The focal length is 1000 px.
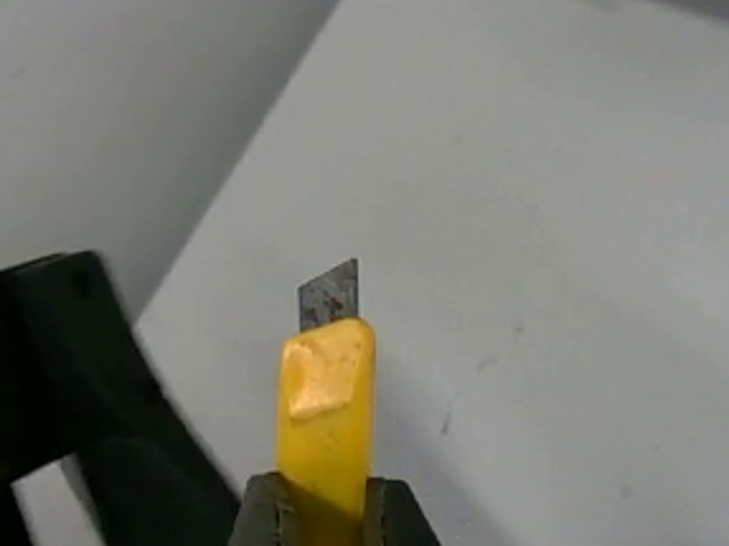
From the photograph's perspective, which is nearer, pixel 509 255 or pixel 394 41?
pixel 509 255

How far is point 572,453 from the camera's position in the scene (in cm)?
40.7

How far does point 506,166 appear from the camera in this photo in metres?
0.490

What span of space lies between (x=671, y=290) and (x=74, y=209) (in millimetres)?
469

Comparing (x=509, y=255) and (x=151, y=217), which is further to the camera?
(x=151, y=217)

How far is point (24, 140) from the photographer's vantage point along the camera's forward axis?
27.14 inches

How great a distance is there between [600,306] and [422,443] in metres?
0.104

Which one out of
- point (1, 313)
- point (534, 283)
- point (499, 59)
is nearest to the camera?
point (1, 313)

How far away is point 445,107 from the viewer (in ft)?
1.754

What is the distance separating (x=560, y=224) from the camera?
455 millimetres

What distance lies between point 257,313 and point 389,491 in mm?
448

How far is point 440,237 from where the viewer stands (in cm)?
50.1

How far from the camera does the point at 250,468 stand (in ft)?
1.751

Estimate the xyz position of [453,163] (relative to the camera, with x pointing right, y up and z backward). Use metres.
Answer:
(0.045, 0.055, -0.515)

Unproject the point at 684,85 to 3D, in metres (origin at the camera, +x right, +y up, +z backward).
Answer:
(0.138, 0.081, -0.439)

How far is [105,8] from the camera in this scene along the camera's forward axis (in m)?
0.677

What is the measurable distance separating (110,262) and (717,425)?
20.18 inches

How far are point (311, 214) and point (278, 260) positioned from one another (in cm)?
3.3

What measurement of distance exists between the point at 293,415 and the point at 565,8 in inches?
15.97

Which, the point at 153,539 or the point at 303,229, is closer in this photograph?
the point at 153,539

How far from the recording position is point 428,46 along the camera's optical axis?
56.0 cm

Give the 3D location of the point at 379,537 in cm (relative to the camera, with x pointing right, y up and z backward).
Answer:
(0.2, -3.1, -11.4)

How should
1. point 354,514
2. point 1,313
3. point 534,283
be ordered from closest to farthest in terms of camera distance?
point 354,514
point 1,313
point 534,283
